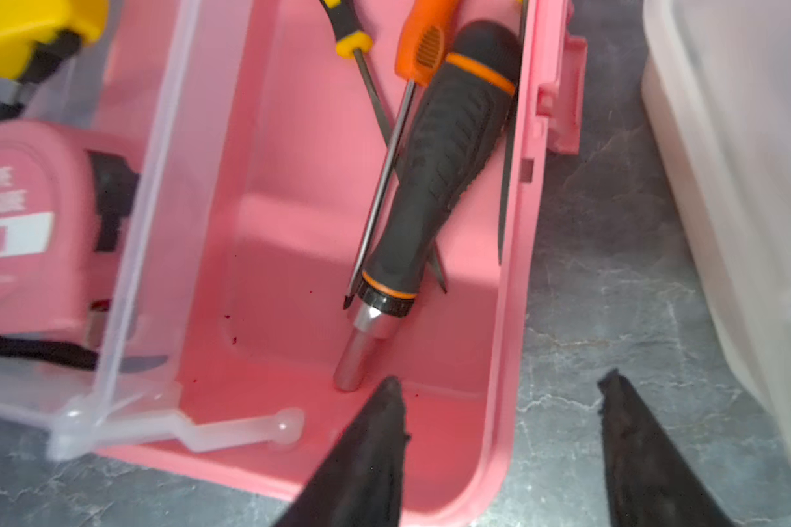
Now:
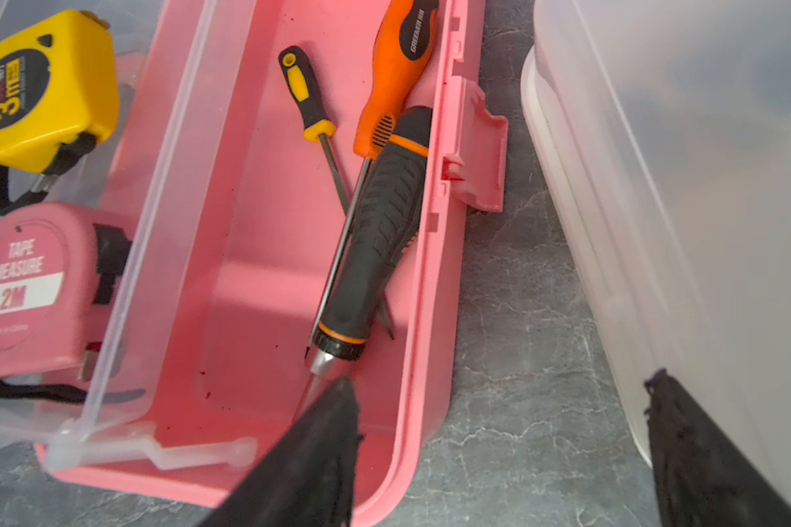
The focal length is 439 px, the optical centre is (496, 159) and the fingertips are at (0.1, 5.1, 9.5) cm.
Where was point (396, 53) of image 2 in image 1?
out of view
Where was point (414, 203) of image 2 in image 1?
[479, 139]
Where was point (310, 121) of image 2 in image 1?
[342, 32]
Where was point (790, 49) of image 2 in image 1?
out of view
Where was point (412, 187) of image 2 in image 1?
[477, 119]
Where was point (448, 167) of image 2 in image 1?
[542, 99]
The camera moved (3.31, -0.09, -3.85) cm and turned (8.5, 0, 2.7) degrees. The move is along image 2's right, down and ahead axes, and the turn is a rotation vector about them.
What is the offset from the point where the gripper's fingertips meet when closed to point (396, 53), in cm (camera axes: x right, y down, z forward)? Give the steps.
Same point in image 1: out of view, so can't triangulate
Estimated depth ≈ 24.1 cm
Right of the camera ≈ -5.5 cm
Down from the camera ≈ -5.4 cm
From the fingertips = (right, down, depth) - fingertips = (-5.5, -5.4, 24.1) - (0.1, 5.1, 9.5) = (-5.6, -10.5, 14.6) cm
Between the fingers? no
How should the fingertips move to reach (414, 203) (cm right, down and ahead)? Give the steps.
Same point in image 1: (479, 139)
Lens distortion: small
Without the rotation = (479, 139) rotated by (-8.5, 0, -2.7) degrees = (480, 205)
Shift in x = 480 - 414 = 66 px
Pixels from centre = 480 - 496 = -16 px
Depth = (focal length * move right - pixels from centre * move ahead) / shift = (439 * 3.31 - (-16) * (-3.85)) / 66 = (1453.09 - 61.6) / 66 = 1391.49 / 66 = 21.1 cm
Right of the camera = (x - centre x) * depth / focal length = (414 - 496) * 21.1 / 439 = -3.9 cm
Down from the camera = (y - centre y) * depth / focal length = (203 - 159) * 21.1 / 439 = 2.1 cm
From the fingertips = (right, down, depth) - fingertips = (-3.9, 2.1, 21.1) - (0.1, 5.1, 9.5) = (-4.0, -3.0, 11.6) cm
Between the fingers? no
